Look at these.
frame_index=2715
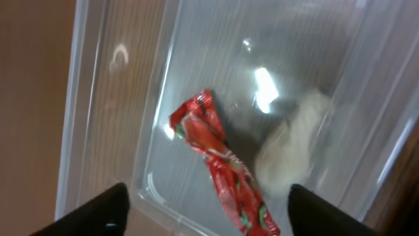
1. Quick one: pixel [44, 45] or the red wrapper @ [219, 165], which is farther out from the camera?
pixel [44, 45]
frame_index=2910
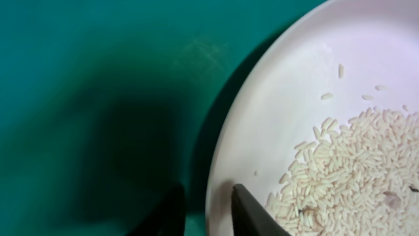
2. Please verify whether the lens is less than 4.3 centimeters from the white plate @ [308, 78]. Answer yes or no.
no
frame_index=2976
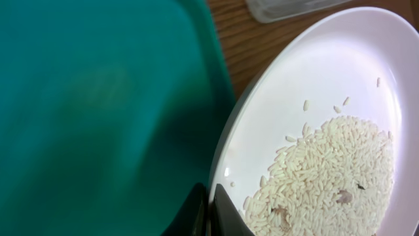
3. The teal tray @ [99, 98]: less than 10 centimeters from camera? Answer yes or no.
no
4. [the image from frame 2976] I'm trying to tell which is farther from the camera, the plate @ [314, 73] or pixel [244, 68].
pixel [244, 68]
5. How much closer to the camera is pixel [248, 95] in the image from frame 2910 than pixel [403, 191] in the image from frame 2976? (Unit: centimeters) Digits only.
6.1
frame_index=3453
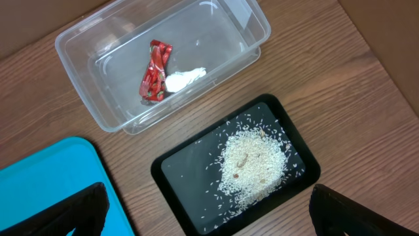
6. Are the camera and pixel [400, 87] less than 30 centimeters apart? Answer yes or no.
no
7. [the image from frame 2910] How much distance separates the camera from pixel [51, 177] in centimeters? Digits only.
8.4
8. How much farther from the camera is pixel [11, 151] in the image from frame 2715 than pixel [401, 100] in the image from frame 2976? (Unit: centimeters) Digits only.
21.4
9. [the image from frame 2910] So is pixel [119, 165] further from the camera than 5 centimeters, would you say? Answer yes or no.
yes
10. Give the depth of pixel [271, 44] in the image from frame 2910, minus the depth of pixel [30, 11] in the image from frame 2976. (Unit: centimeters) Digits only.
-4.9
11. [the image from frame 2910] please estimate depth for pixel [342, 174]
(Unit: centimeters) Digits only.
10.9
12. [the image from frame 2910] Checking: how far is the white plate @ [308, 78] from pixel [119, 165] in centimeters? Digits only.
9.6
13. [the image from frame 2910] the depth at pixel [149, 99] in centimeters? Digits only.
9.2
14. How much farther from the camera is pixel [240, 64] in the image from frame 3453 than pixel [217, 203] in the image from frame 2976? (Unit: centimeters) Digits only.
36.6
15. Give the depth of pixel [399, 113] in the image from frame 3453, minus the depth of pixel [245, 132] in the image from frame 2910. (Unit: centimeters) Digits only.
33.3
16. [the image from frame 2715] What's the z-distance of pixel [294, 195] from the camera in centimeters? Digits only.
8.8
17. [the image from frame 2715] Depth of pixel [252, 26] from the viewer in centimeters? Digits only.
19.3
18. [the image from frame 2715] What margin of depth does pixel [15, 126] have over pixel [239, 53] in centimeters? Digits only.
15.0
